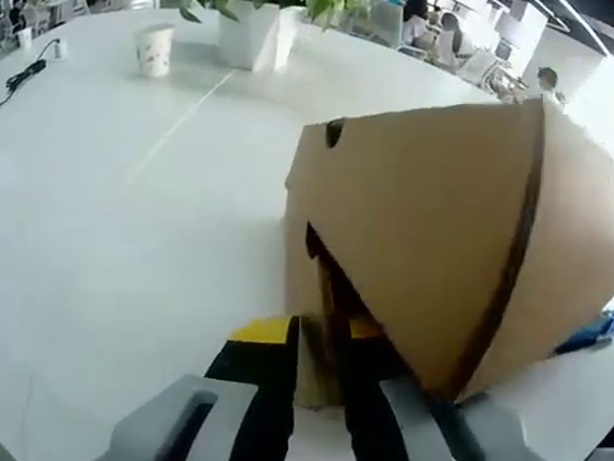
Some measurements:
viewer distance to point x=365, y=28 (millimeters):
2122
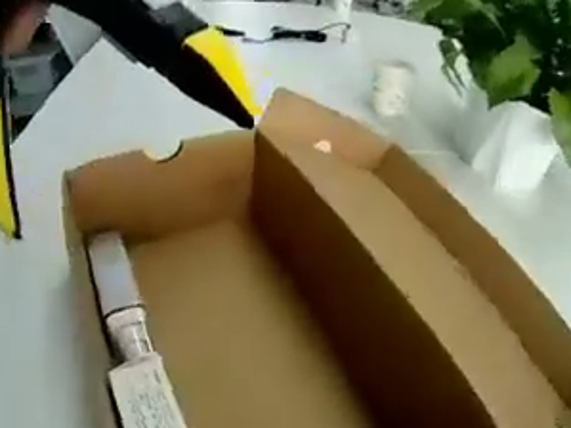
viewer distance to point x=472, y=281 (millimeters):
306
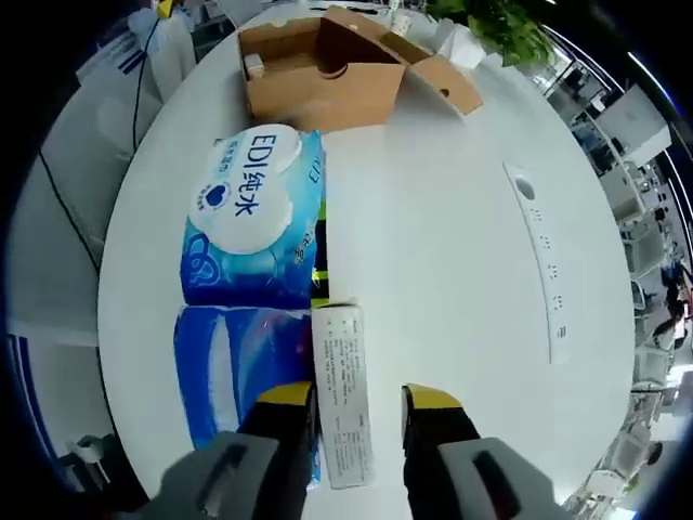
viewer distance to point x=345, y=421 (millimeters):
104
